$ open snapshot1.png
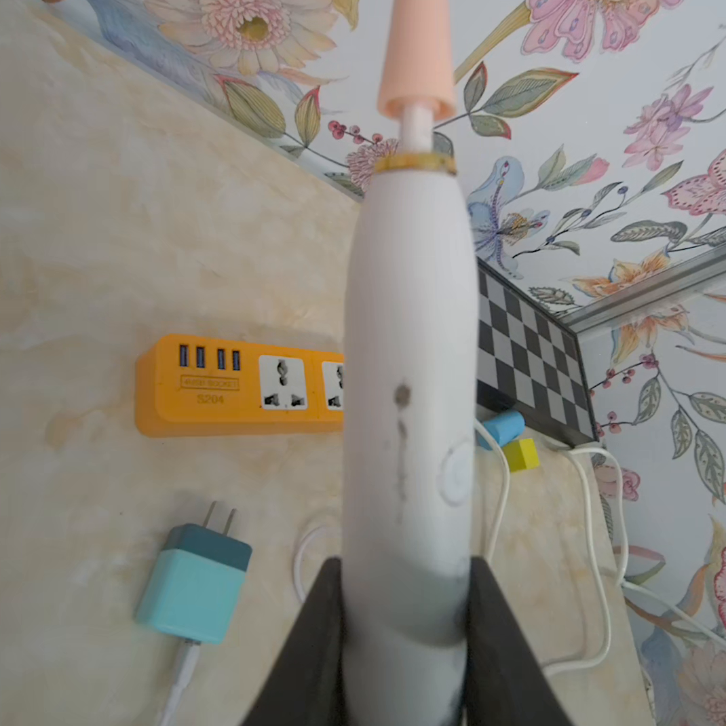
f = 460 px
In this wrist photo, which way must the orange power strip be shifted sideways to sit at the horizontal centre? Right
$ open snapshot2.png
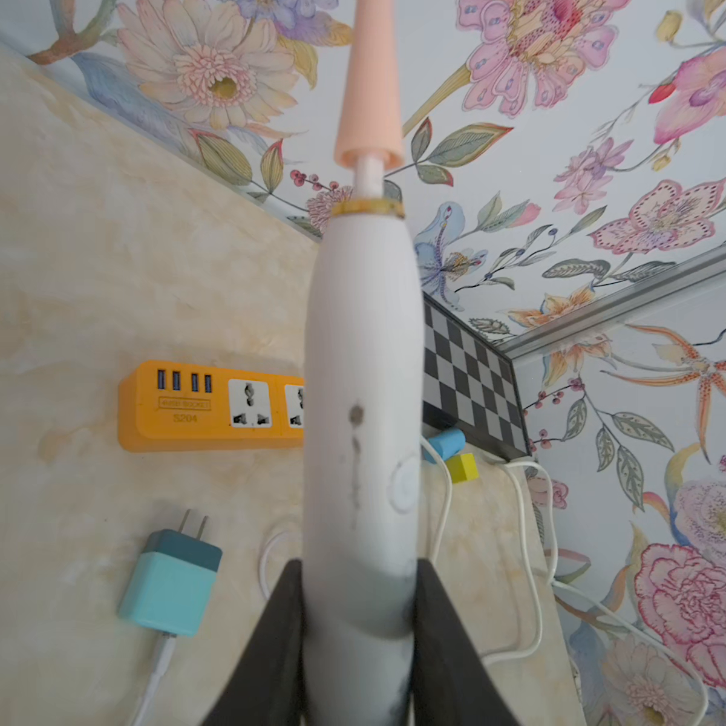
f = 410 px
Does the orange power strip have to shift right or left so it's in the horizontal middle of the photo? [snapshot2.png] Right
